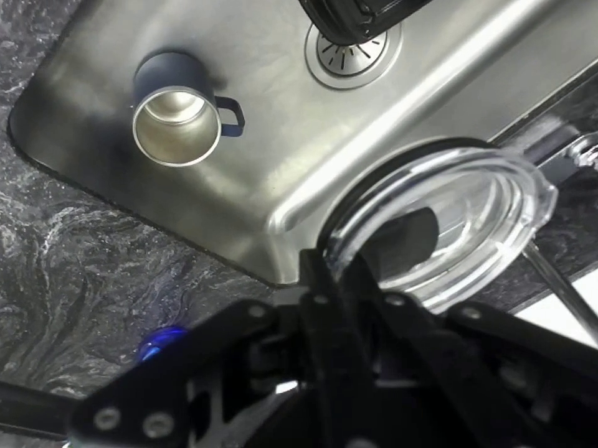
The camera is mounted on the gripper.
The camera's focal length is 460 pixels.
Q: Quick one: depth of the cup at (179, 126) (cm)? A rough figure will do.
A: 51 cm.
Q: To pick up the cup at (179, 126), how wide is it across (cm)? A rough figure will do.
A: 10 cm.
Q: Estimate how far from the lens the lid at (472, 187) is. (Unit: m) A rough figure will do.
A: 0.18 m.
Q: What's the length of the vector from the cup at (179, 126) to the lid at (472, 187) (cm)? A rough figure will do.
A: 38 cm.
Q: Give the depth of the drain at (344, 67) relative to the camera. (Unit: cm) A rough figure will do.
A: 56 cm.
